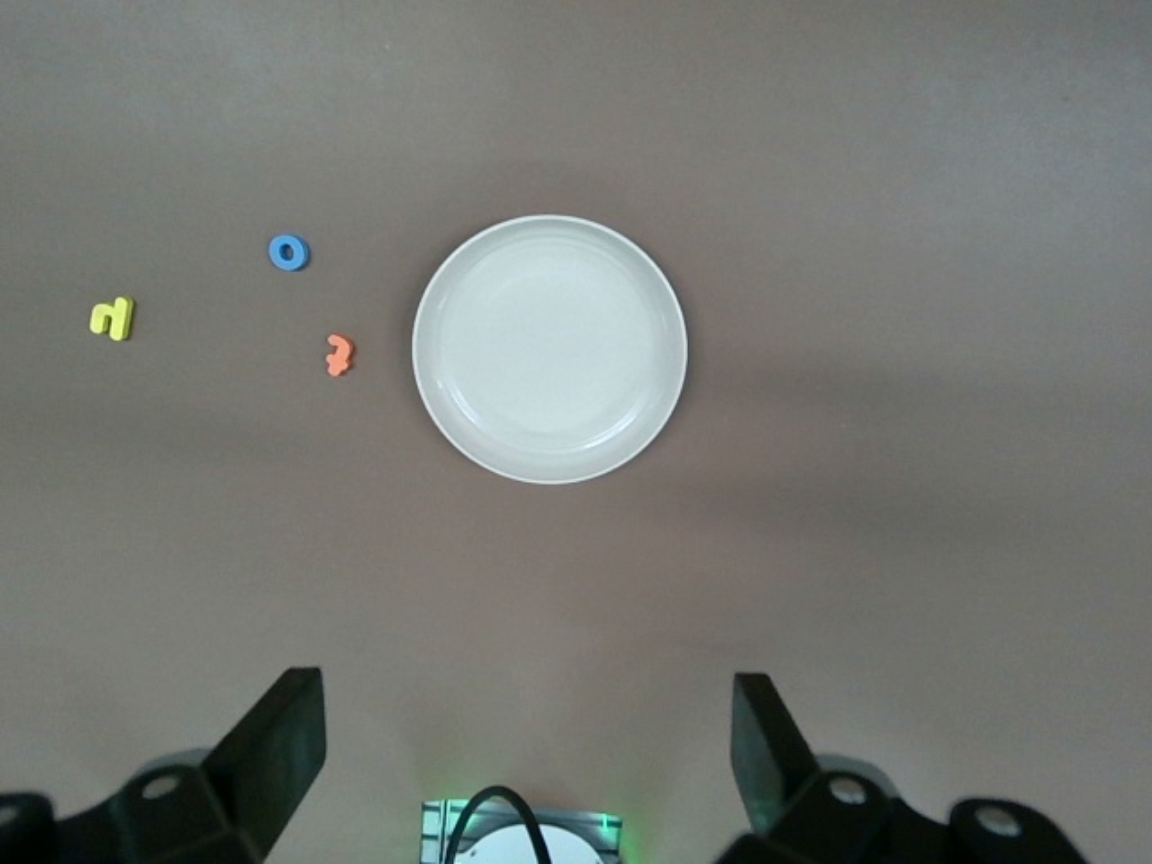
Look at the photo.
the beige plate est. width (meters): 0.20
